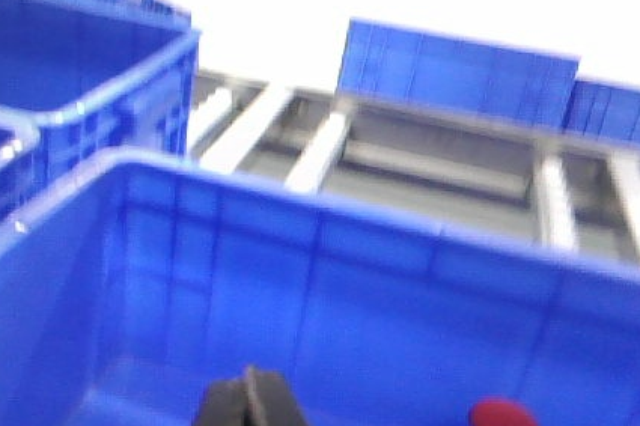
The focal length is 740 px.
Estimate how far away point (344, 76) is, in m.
1.084
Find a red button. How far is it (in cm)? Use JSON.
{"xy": [502, 423], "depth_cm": 39.8}
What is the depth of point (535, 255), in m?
0.398
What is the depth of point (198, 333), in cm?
49.3
